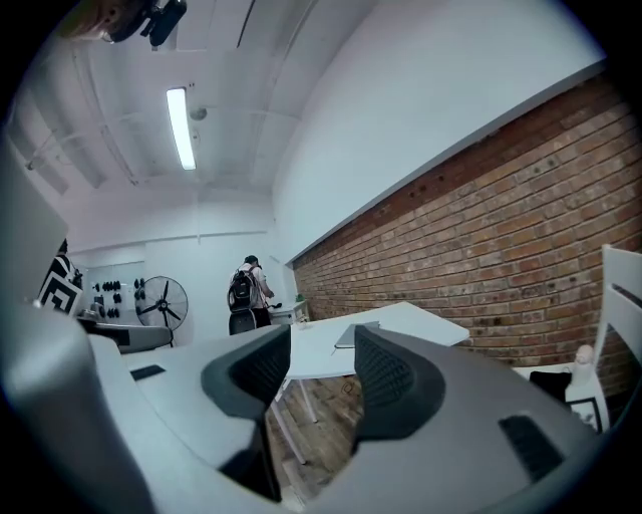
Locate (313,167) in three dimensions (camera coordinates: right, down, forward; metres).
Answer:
(-0.078, -0.901, 1.445)

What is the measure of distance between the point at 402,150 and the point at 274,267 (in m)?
2.560

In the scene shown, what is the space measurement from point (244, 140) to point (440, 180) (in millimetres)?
2502

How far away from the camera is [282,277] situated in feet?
8.823

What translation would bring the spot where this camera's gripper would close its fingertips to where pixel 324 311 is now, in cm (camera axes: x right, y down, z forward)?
(5.1, 67.6, 173.9)

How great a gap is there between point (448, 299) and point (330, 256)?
3.774ft

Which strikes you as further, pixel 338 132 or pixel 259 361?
pixel 338 132

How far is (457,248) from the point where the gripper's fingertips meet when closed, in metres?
0.840

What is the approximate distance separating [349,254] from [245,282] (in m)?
1.181

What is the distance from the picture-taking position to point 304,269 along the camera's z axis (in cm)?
226.9

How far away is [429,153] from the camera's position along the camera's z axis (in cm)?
53.5

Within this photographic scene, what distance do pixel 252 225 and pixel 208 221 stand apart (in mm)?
824

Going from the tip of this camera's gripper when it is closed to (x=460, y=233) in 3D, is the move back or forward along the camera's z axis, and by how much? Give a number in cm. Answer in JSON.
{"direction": "forward", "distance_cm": 47.0}

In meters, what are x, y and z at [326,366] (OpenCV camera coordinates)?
(0.017, 0.344, 0.400)

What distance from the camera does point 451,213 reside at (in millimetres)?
602

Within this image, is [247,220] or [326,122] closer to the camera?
[326,122]

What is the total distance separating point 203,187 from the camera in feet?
7.828

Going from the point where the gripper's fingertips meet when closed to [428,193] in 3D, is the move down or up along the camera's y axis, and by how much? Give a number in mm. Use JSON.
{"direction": "up", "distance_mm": 384}

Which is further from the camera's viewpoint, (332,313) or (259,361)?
(332,313)

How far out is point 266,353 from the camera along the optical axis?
2.77 inches

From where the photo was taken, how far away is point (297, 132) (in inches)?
66.92

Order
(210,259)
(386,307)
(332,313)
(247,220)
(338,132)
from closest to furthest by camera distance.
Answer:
(386,307)
(338,132)
(332,313)
(210,259)
(247,220)

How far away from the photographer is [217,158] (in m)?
1.948

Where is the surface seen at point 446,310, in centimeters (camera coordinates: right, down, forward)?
(67.6, 30.5, 64.9)

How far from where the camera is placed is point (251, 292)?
1567 mm

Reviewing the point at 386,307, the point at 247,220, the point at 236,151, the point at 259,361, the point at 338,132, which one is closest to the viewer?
the point at 259,361

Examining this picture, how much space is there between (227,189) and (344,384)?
356.7cm
